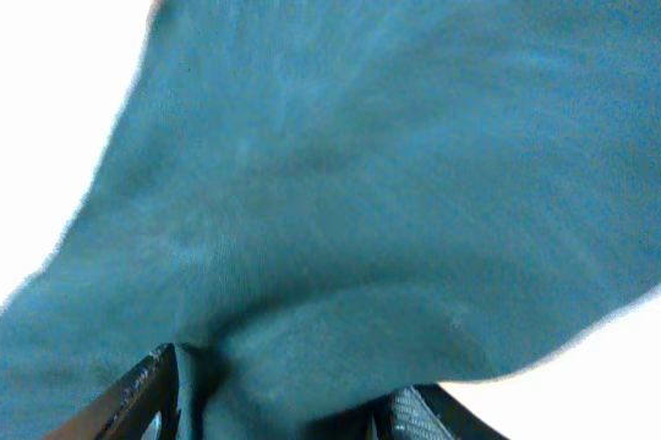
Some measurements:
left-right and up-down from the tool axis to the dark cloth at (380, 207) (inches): right: 1.1; up: 1.0
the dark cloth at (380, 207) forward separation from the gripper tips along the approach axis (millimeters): 37
